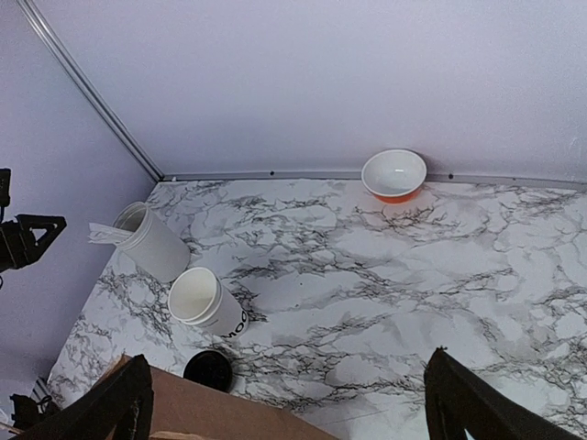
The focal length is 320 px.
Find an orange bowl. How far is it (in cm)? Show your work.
Location: (394, 174)
Edge pixels: (361, 176), (425, 176)
Size in pixels = 425 - 361 = 64 px
Physical size: about 11.5 cm
Distance from the camera = focal length * physical size / size in pixels = 320 * 11.5 / 64 = 57.5 cm
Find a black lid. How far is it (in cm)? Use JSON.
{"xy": [208, 368], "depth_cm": 47.4}
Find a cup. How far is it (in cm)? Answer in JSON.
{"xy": [200, 302], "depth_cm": 44.7}
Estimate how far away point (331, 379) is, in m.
0.409
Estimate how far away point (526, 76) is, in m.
0.347
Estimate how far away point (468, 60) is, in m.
0.378
